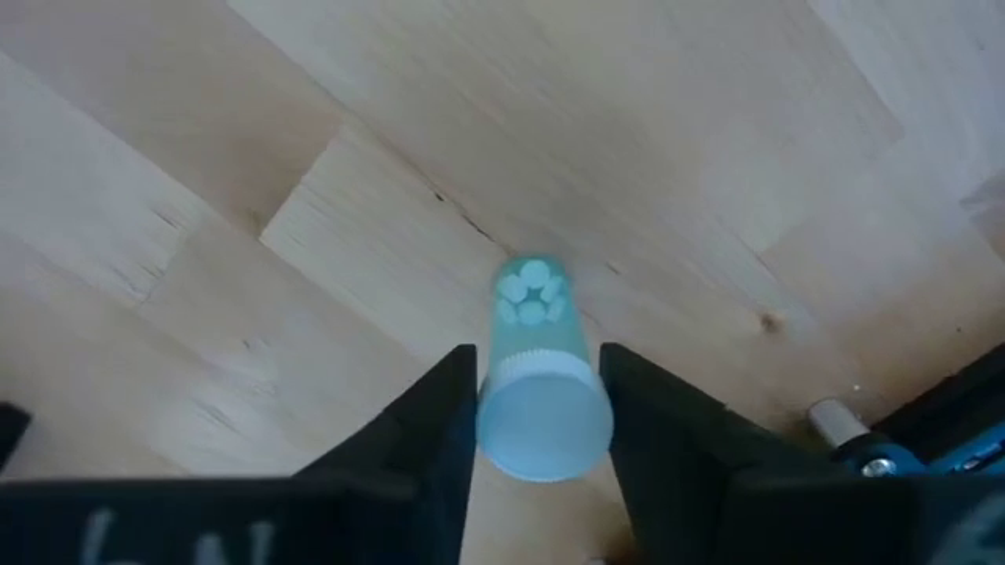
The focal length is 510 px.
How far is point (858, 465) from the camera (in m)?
0.140
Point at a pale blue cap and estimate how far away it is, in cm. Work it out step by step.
Pixel: (542, 400)
Endpoints: (545, 350), (545, 481)
Span in pixels = 481 - 350 = 131 px
Real span: about 2.4 cm
Distance from the camera = focal length * real span / span in pixels = 510 * 2.4 / 131 = 9.3 cm
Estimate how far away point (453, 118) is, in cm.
13.1
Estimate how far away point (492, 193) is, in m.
0.139
